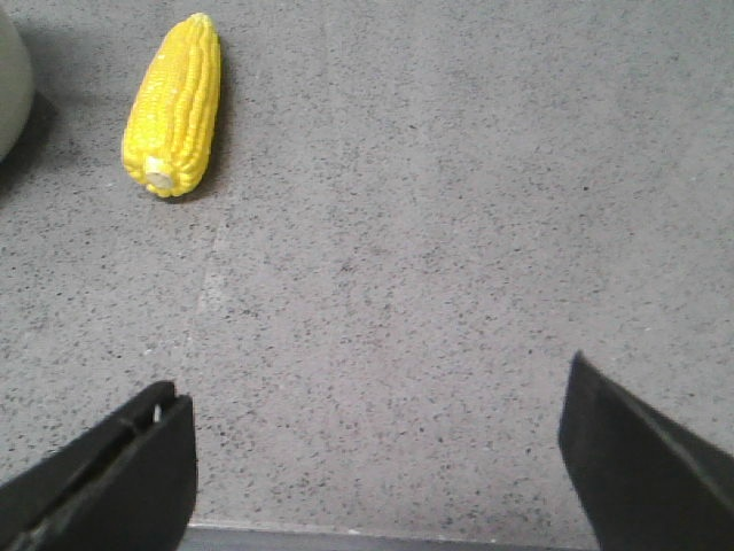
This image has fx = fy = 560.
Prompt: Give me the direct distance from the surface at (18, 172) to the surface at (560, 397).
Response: 37.0 centimeters.

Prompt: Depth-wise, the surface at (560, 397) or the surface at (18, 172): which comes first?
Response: The surface at (560, 397).

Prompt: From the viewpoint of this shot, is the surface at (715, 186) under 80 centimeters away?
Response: Yep.

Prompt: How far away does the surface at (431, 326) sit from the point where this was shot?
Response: 31.4 centimeters.

